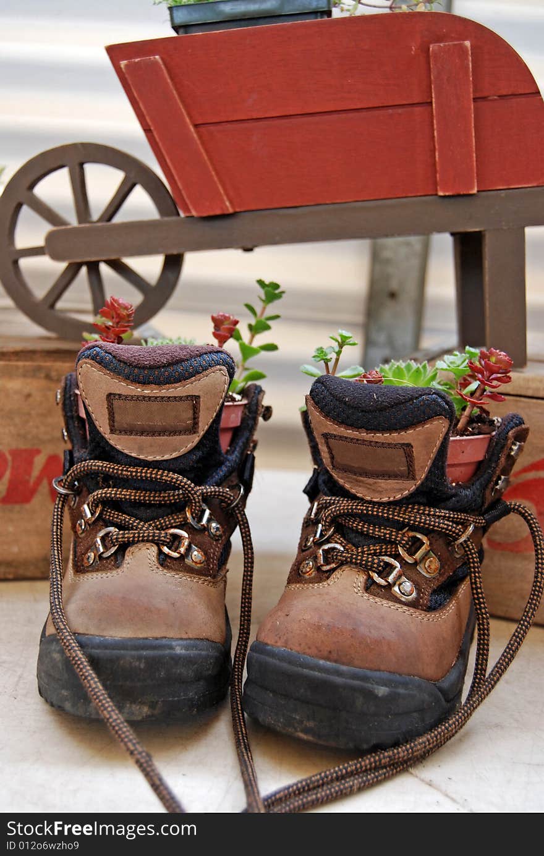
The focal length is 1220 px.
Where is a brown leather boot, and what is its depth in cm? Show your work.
Position in the image: (148, 530)
Edge pixels: (133, 717), (164, 348)
Size in the image = √((164 − 133)² + (717 − 348)²) = 370 px
Real size ≈ 14.1 cm
Depth = focal length × real size ÷ size in the image = 1220 × 14.1 ÷ 370 = 46.5 cm
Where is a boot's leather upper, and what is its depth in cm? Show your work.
Position in the image: (429, 565)
Edge pixels: (365, 667), (406, 388)
Size in the image = √((406 − 365)² + (667 − 388)²) = 282 px
Real size ≈ 10.4 cm
Depth = focal length × real size ÷ size in the image = 1220 × 10.4 ÷ 282 = 45.0 cm
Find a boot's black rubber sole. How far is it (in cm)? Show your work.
Position in the image: (348, 698)
Edge pixels: (243, 694), (459, 703)
Size in the image = √((459 − 243)² + (703 − 694)²) = 216 px
Real size ≈ 7.5 cm
Depth = focal length × real size ÷ size in the image = 1220 × 7.5 ÷ 216 = 42.4 cm
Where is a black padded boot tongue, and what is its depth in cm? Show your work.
Position in the image: (154, 404)
Edge pixels: (77, 384), (217, 421)
Size in the image = √((217 − 77)² + (421 − 384)²) = 145 px
Real size ≈ 5.5 cm
Depth = focal length × real size ÷ size in the image = 1220 × 5.5 ÷ 145 = 46.3 cm
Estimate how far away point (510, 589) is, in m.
0.57
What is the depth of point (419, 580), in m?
0.45
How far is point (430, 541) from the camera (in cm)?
45.6
